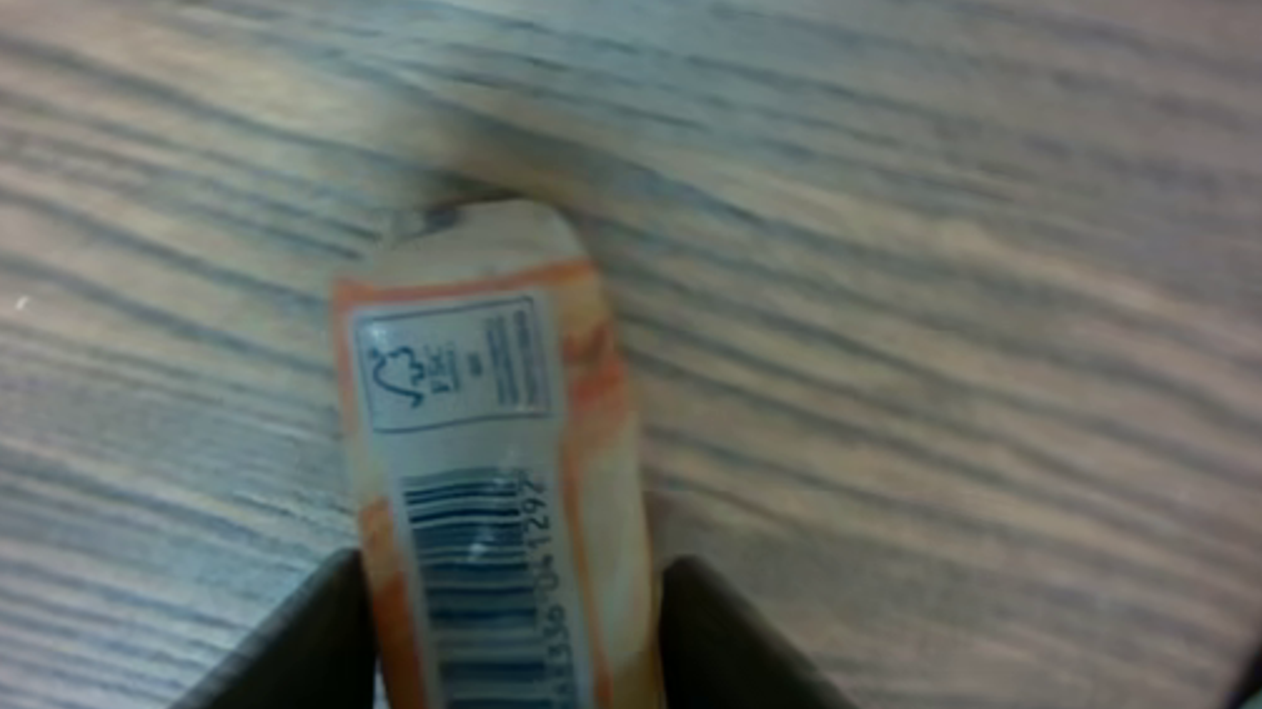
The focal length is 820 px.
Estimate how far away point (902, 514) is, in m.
0.129
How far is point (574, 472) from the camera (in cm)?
7.6
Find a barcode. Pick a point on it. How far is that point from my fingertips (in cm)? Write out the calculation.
Where the fingertips would meet: at (524, 596), depth ~ 9.5 cm
Barcode: at (474, 509), depth ~ 7.5 cm
Ahead = object depth - fingertip depth = 7.5 - 9.5 = -2.0 cm
Right of the fingertips ~ -0.5 cm
Down from the fingertips ~ -1.5 cm
Distance = sqrt(ahead**2 + right**2 + down**2) = sqrt((-2.0)**2 + (-0.5)**2 + (-1.5)**2) = 2.5 cm
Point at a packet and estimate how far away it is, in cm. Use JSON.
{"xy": [492, 422], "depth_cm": 7.6}
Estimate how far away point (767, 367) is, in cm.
12.5
